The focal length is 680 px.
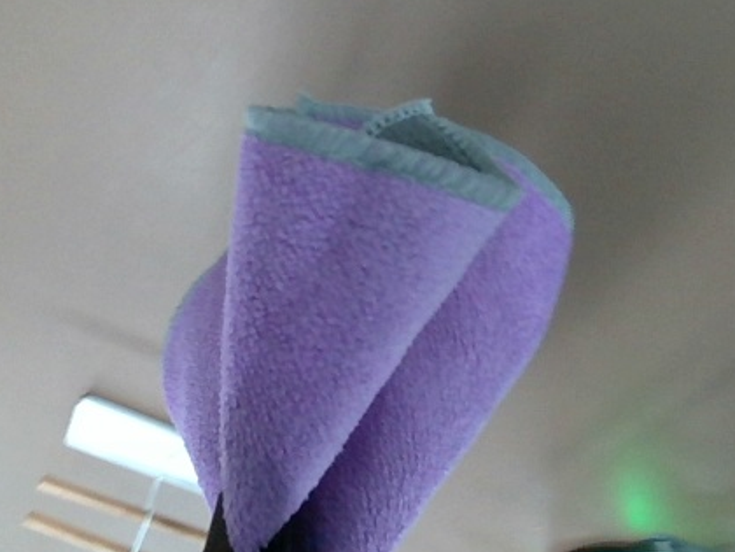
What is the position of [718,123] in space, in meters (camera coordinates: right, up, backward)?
(0.219, 0.096, -0.447)

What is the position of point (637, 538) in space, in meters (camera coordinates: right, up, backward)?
(0.294, -0.288, -0.769)

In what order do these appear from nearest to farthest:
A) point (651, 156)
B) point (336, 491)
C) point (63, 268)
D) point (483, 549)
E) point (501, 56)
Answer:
point (336, 491) < point (501, 56) < point (651, 156) < point (63, 268) < point (483, 549)

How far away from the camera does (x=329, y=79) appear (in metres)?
0.45

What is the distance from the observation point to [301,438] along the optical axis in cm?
12.8

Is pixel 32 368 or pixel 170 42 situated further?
pixel 32 368

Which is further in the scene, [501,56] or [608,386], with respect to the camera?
[608,386]

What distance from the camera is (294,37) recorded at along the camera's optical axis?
0.43m

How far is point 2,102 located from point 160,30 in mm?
144

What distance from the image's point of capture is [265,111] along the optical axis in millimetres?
122

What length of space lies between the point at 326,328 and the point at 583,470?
0.64m

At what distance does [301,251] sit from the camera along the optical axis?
12.5 cm

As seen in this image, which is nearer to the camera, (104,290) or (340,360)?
(340,360)

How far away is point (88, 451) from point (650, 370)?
0.61 m

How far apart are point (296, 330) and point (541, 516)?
2.356 ft

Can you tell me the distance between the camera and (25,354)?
672 mm

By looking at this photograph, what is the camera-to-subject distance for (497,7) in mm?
410

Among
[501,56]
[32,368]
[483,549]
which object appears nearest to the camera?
[501,56]

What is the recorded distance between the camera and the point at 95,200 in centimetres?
53.0

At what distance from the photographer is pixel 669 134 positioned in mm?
454

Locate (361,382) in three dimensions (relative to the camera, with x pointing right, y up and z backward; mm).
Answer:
(-1, -20, -129)

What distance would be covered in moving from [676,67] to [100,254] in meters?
0.45

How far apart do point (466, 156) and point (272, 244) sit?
4.6 centimetres
